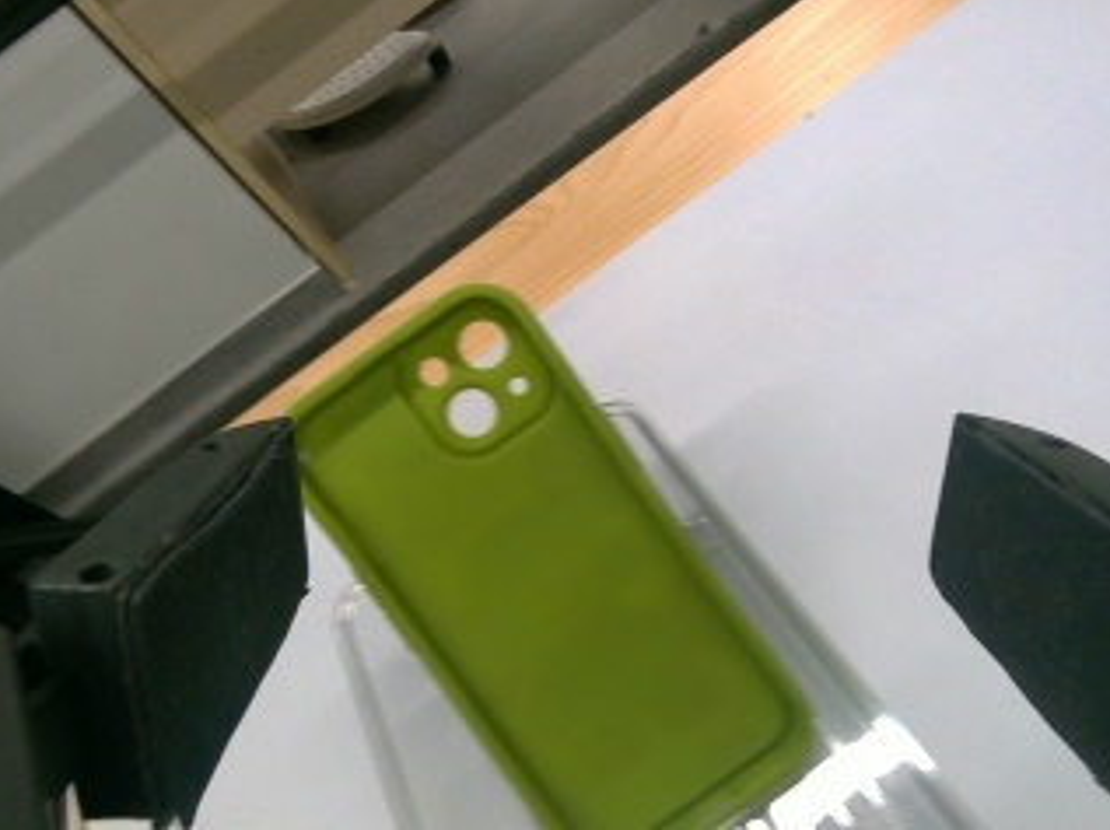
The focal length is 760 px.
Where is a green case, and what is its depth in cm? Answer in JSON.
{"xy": [505, 534], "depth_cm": 20.0}
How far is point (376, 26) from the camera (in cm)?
120.2
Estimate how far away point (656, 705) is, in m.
0.20
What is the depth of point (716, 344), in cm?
28.8
